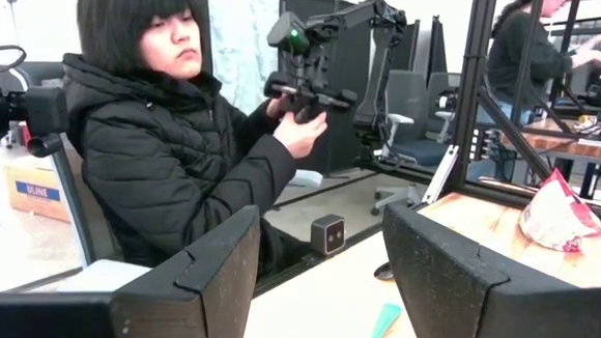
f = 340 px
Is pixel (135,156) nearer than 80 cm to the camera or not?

yes

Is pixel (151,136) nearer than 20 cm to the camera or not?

no

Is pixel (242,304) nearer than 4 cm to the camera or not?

no

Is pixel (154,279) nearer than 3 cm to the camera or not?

no

